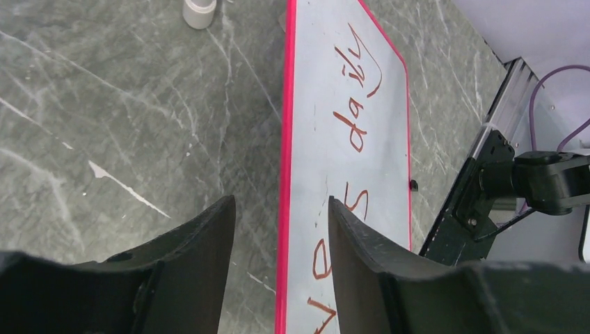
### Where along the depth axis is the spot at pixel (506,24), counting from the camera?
About 0.578 meters.

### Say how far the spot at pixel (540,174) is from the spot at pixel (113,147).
About 0.549 meters.

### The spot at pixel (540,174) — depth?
About 0.416 meters.

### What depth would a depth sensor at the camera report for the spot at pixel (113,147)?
About 0.320 meters.

